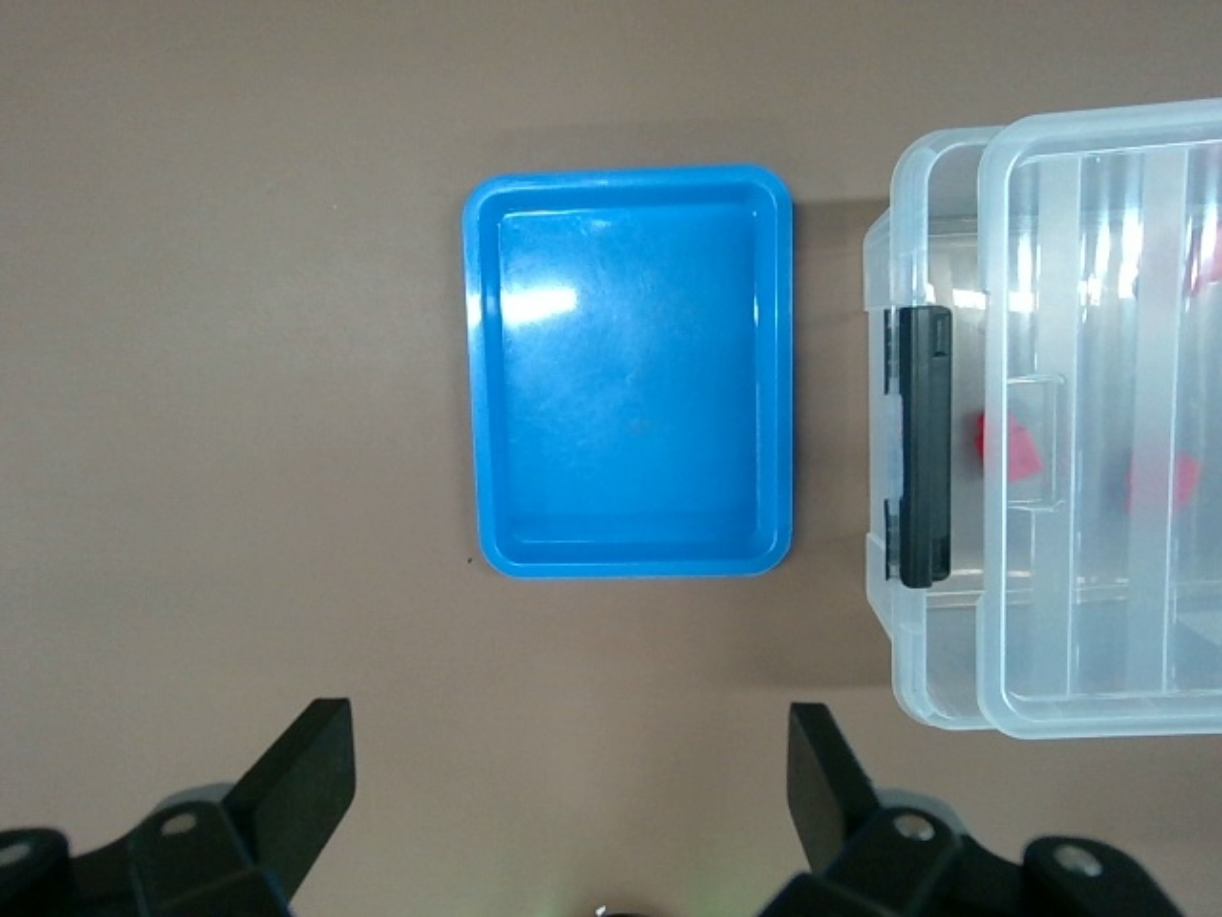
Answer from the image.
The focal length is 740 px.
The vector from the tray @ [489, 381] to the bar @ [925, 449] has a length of three hundred forty-seven millimetres.
